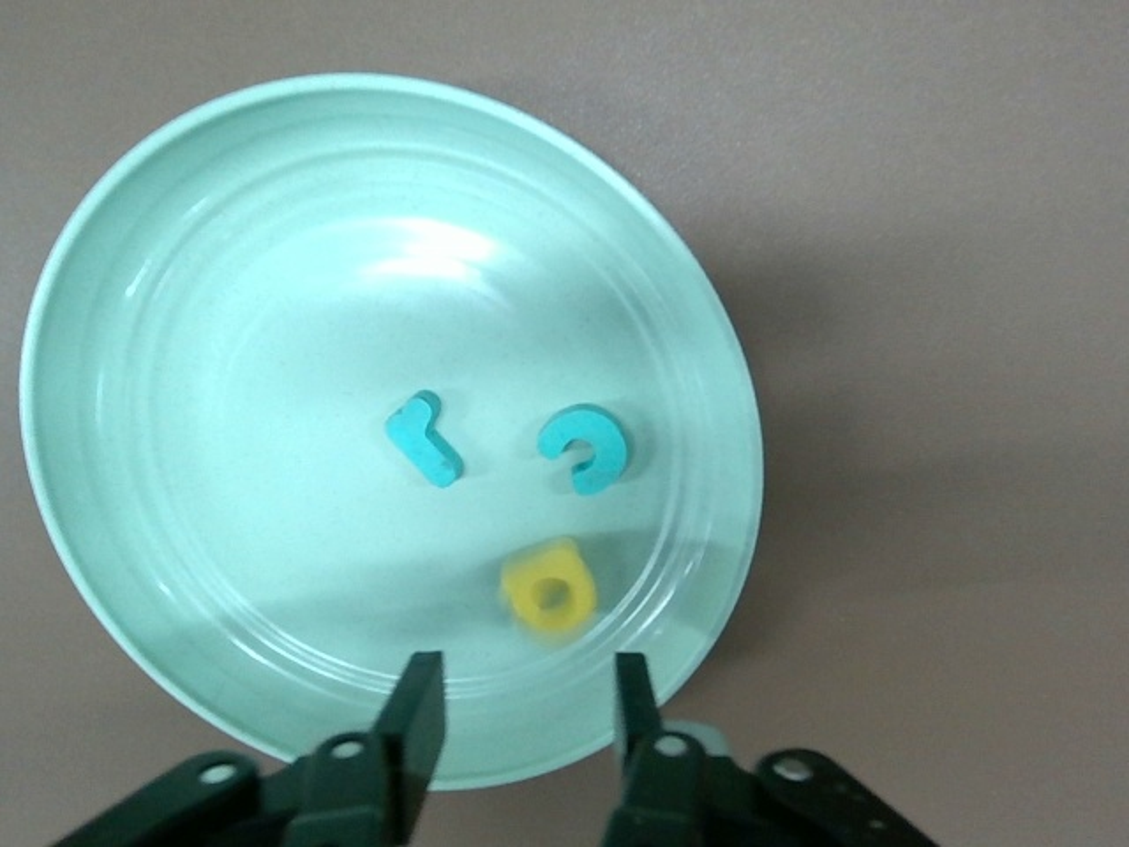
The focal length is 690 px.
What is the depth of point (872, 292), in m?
0.18
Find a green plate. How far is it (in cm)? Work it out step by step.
Location: (159, 265)
Opposite edges: (22, 352), (760, 503)
Apparent size = √((760 - 22)² + (503 - 352)²) = 753 px
Real size ≈ 19.4 cm
Distance from the camera = focal length · real size / apparent size = 690 · 19.4 / 753 = 17.8 cm
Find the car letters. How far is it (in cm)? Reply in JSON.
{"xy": [570, 440], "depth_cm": 18.6}
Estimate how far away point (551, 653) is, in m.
0.21
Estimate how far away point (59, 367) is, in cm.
17.9
